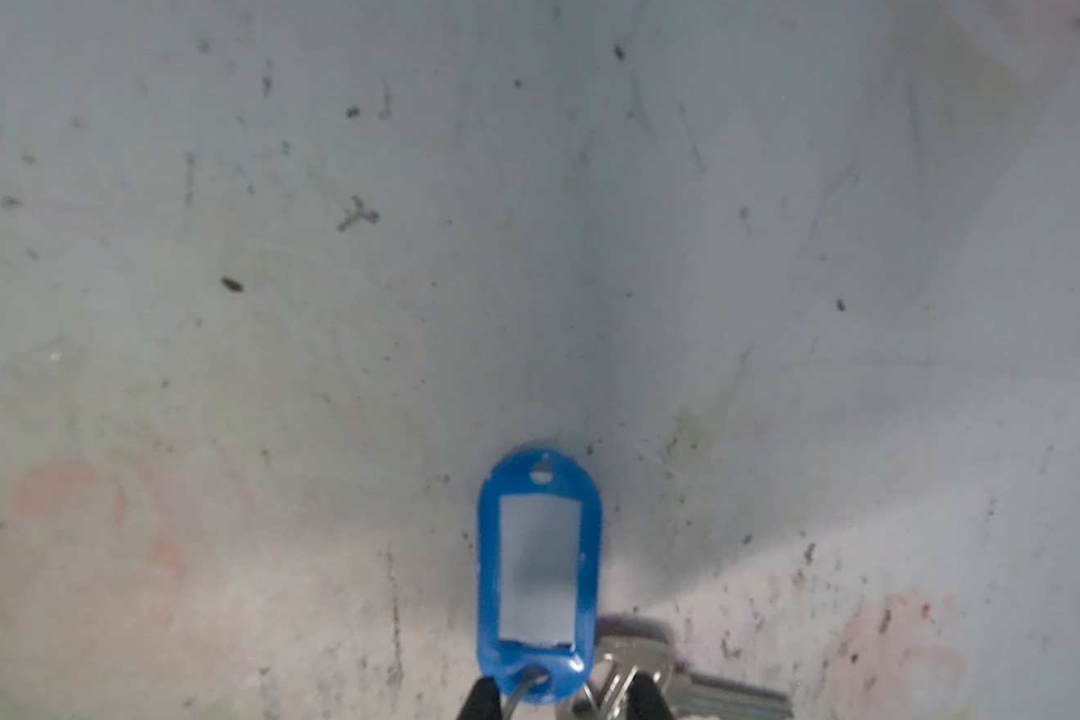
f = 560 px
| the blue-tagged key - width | 2.1 centimeters. |
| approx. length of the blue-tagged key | 4.7 centimeters. |
